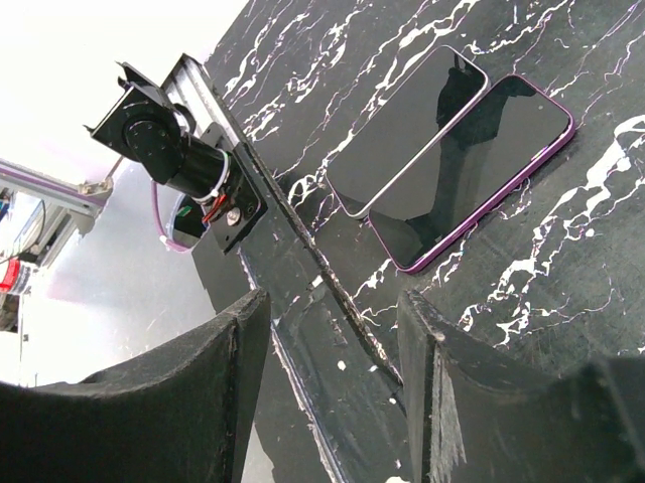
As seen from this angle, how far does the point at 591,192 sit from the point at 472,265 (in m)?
0.081

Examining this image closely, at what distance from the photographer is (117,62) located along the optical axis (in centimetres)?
41.6

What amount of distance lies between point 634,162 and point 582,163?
2.7 cm

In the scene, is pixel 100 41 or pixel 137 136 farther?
pixel 100 41

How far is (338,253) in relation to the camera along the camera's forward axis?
0.358 metres

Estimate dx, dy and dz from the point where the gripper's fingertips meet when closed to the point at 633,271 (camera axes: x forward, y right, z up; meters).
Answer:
(0.064, 0.158, 0.004)

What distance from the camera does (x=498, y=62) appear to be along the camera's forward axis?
31.3 centimetres

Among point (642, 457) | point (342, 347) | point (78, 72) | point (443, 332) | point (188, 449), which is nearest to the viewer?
point (642, 457)

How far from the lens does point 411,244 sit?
30.5 centimetres

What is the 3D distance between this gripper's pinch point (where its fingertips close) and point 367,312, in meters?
0.175

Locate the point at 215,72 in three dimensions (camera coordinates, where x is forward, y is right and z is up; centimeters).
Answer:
(63.6, -15.2, 24.1)

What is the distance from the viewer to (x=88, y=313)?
65.5 cm

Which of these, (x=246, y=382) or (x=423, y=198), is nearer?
(x=246, y=382)

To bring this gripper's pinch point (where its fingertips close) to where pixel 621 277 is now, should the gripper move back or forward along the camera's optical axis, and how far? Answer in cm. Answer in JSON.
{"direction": "forward", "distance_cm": 6.7}

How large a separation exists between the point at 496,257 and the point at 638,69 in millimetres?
138

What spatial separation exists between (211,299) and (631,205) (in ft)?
1.230

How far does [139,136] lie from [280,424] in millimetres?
284

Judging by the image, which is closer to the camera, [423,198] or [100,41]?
[423,198]

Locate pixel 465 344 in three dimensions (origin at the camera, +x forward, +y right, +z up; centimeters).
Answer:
(9.1, 3.0, -2.2)

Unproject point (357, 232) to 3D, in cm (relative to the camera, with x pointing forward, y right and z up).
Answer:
(35.2, 2.9, 0.7)

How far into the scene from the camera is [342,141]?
0.402 m

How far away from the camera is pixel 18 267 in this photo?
2.758ft

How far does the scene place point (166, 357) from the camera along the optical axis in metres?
0.088

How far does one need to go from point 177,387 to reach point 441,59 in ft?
1.099

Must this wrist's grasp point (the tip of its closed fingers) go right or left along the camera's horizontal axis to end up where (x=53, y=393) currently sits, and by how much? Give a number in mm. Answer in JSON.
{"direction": "left", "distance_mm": 29}

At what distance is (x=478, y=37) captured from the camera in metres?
0.334

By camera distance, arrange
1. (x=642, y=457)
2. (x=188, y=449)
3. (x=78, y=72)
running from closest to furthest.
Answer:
(x=642, y=457), (x=188, y=449), (x=78, y=72)
